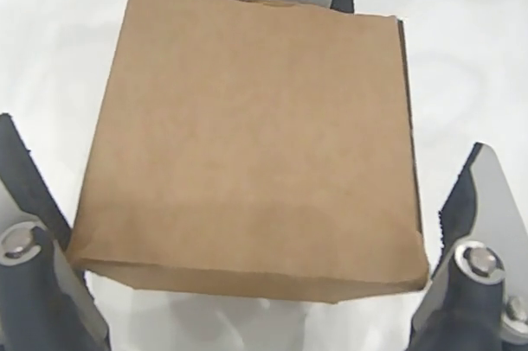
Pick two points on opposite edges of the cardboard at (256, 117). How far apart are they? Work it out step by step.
True span ≈ 7.9 cm
Edge pixels: (102, 104), (410, 131)
Span in the image = √((410 - 102)² + (131 - 104)²) = 309 px
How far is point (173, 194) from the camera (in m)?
0.091
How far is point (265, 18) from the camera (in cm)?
11.8
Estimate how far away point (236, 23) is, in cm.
11.6
